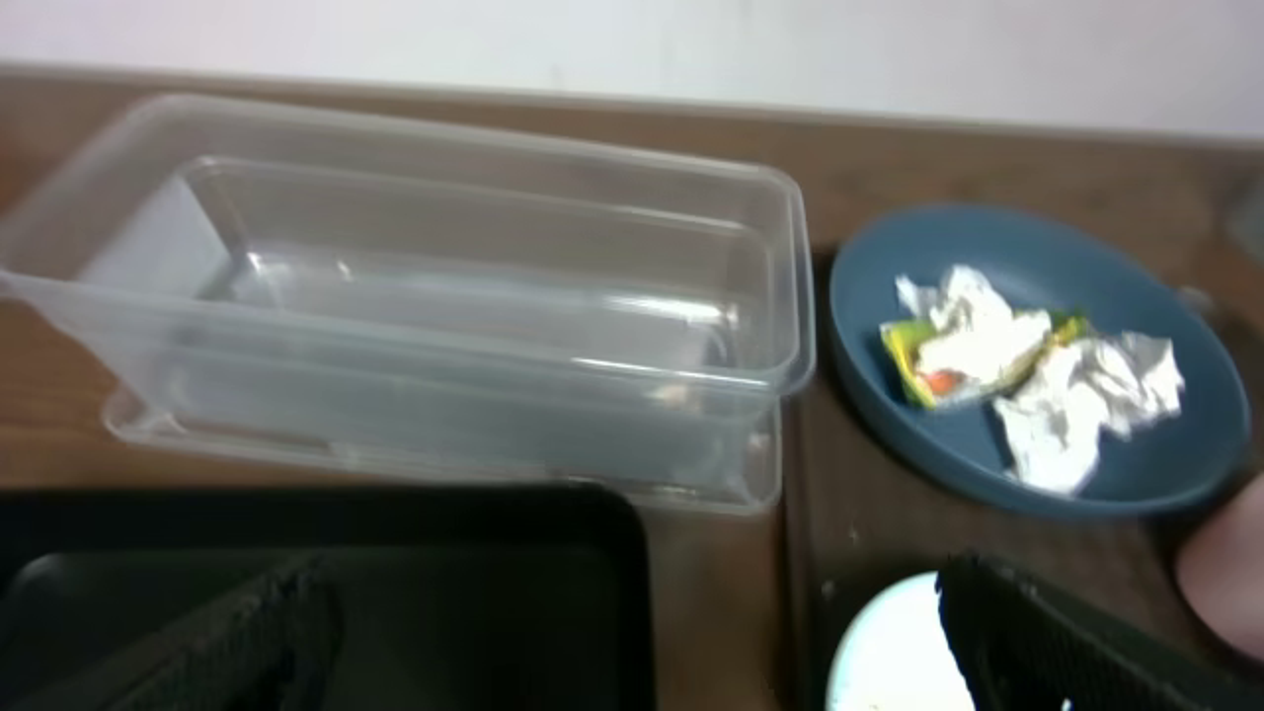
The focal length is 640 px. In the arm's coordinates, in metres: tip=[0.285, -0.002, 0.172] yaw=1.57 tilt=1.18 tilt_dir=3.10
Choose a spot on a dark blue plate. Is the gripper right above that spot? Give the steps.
Dark blue plate: pixel (1051, 267)
Spot straight below the gripper: below the picture
Gap right in the picture ≈ 0.263 m
Gap up in the picture ≈ 0.256 m
Picture right, in the arm's axes = (cos(yaw), sin(yaw)) = (cos(1.57), sin(1.57)) = (0.001, 1.000)
Picture up, in the arm's axes = (-sin(yaw), cos(yaw)) = (-1.000, 0.001)
Move = gap right × picture right + gap up × picture up = 0.263 × (0.001, 1.000) + 0.256 × (-1.000, 0.001) = (-0.256, 0.263) m
New position = tip + move = (0.285, -0.002) + (-0.256, 0.263) = (0.029, 0.261) m
Distance to move = √((-0.256)² + 0.263²) = 0.367 m
Lined up (within 0.02 m)? 0.367 ≥ 0.02, so no
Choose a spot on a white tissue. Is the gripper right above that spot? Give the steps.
White tissue: pixel (1103, 386)
Spot straight below the gripper: below the picture
Gap right in the picture ≈ 0.249 m
Gap up in the picture ≈ 0.164 m
Picture right, in the arm's axes = (cos(yaw), sin(yaw)) = (cos(1.57), sin(1.57)) = (0.001, 1.000)
Picture up, in the arm's axes = (-sin(yaw), cos(yaw)) = (-1.000, 0.001)
Move = gap right × picture right + gap up × picture up = 0.249 × (0.001, 1.000) + 0.164 × (-1.000, 0.001) = (-0.164, 0.249) m
New position = tip + move = (0.285, -0.002) + (-0.164, 0.249) = (0.121, 0.247) m
Distance to move = √((-0.164)² + 0.249²) = 0.298 m
Lined up (within 0.02 m)? 0.298 ≥ 0.02, so no
